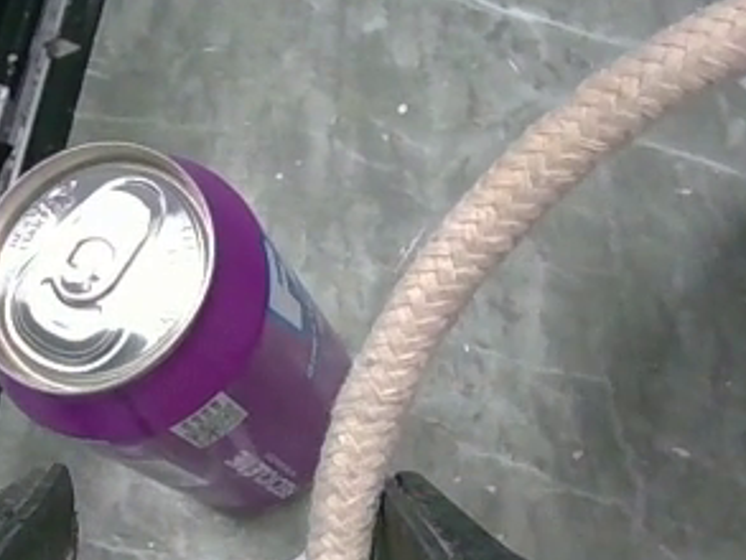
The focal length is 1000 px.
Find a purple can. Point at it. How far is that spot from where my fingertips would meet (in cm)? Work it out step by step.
Where the fingertips would meet: at (242, 480), depth ~ 14.9 cm
Purple can: at (146, 324), depth ~ 19.3 cm
Ahead = object depth - fingertip depth = 19.3 - 14.9 = 4.4 cm
Right of the fingertips ~ -2.0 cm
Down from the fingertips ~ -2.5 cm
Straight-line distance = sqrt(ahead**2 + right**2 + down**2) = sqrt(4.4**2 + (-2.0)**2 + (-2.5)**2) = 5.4 cm
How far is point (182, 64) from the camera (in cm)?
34.9
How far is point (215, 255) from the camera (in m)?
0.192
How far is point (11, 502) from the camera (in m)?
0.124
